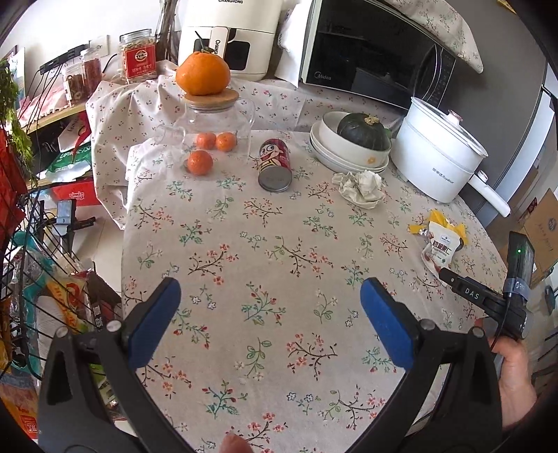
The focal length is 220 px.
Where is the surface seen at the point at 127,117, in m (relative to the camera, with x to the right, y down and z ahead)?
(-0.338, -0.243, 0.385)

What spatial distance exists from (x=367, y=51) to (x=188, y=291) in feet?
1.816

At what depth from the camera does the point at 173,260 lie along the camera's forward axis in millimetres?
232

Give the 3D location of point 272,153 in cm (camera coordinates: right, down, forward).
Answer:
(0.4, -9.9, 31.5)

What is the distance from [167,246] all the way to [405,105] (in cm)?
65.0

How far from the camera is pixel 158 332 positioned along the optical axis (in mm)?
76

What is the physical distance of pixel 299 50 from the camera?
34.6cm

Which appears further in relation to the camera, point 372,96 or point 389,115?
point 389,115

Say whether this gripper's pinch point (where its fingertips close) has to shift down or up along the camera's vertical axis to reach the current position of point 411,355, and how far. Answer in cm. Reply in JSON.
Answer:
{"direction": "down", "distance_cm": 1.7}

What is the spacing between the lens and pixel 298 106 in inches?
17.77

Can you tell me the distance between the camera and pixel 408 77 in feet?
1.255

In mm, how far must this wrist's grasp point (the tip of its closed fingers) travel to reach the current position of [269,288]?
108

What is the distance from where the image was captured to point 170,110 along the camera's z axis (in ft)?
1.308

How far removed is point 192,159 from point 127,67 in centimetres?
35.3

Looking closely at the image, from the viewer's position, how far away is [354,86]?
40.2cm

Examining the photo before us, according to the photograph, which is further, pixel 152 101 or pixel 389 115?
pixel 389 115

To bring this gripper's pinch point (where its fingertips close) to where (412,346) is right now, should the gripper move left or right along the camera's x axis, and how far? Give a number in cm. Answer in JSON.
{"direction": "right", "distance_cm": 5.4}

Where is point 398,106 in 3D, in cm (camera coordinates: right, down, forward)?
(37.4, -32.8, 47.9)

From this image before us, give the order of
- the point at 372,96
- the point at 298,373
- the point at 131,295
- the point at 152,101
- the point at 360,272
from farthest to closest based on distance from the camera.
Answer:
the point at 372,96
the point at 152,101
the point at 360,272
the point at 131,295
the point at 298,373

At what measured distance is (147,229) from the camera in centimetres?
25.1

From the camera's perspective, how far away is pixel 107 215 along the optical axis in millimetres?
616

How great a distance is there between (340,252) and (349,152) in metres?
0.179

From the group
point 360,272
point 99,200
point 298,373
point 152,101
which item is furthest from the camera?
point 99,200

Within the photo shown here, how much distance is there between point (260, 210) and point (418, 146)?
0.361 meters

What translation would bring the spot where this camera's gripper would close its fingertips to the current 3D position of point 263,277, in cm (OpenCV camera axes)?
(-0.7, 3.2, 10.7)

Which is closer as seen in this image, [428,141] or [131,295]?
[131,295]
